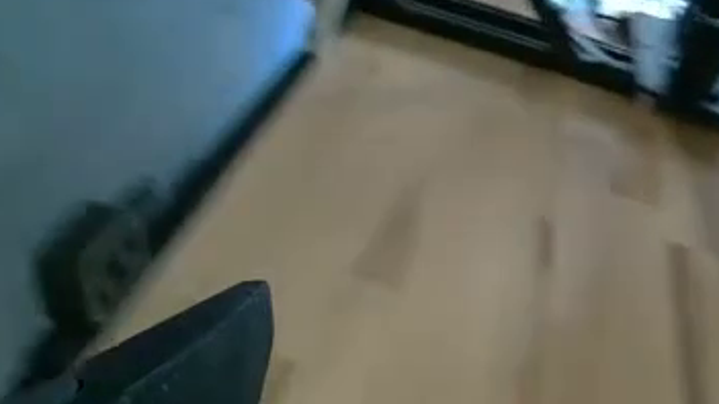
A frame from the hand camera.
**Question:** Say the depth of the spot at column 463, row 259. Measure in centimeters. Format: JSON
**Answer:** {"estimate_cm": 43.8}

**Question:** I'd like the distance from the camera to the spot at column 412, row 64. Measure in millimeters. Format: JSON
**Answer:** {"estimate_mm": 627}

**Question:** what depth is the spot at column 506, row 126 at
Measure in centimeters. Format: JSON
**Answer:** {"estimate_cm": 57.3}

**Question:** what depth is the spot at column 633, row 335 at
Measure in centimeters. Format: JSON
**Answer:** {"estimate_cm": 40.7}

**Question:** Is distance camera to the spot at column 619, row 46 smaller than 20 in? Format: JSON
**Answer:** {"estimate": false}

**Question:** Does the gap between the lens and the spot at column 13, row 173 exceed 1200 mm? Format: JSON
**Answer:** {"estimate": true}

